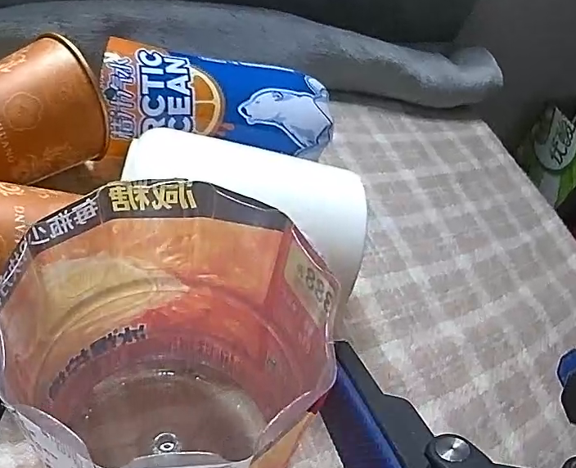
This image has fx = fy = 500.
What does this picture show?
It shows a group of cups and other drink containers on a checked cloth, seen from close up by a robot's gripper camera.
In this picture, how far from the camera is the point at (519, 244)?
around 370 millimeters
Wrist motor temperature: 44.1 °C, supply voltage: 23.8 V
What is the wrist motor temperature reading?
44.1 °C
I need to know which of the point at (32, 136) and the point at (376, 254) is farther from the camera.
the point at (376, 254)
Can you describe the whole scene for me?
Several drink containers are gathered on a beige checked cloth, including a clear plastic container with an open top, a white cylinder on its side, orange patterned cups and a blue and orange Arctic Ocean can. A thick grey padded edge runs behind them. Part of a green container with white lettering shows at the right, and blue and black gripper parts show near the bottom.
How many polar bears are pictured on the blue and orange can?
There is one polar bear on the can.
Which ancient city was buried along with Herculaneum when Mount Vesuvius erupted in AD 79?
Pompeii was buried in that eruption.
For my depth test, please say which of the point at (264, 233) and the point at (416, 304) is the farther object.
the point at (416, 304)
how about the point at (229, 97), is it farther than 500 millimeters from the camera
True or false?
false
